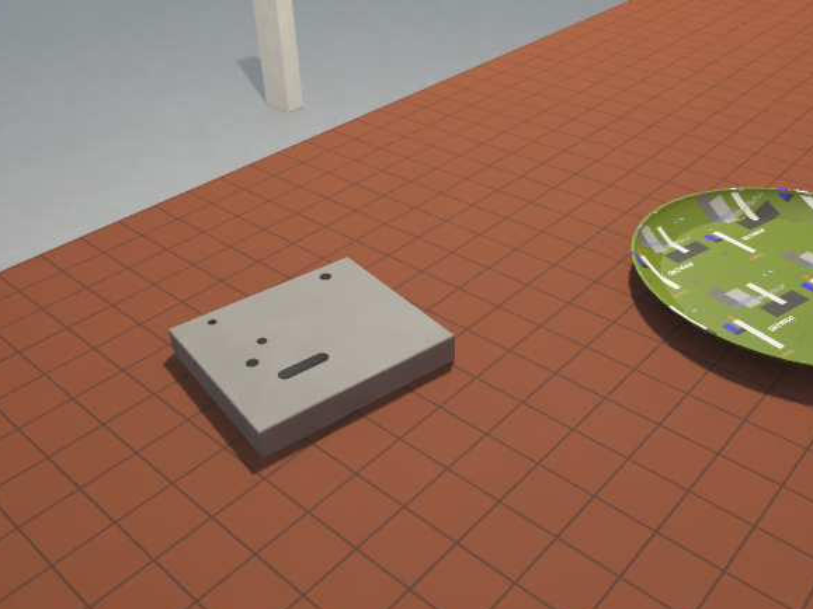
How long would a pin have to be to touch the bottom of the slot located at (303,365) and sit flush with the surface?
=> 0.4 cm
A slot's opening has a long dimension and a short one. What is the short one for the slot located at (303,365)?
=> 0.6 cm
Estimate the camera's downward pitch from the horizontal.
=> 35 degrees
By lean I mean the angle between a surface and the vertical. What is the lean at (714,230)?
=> 90 degrees
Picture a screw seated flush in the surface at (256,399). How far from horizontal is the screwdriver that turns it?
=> 90 degrees
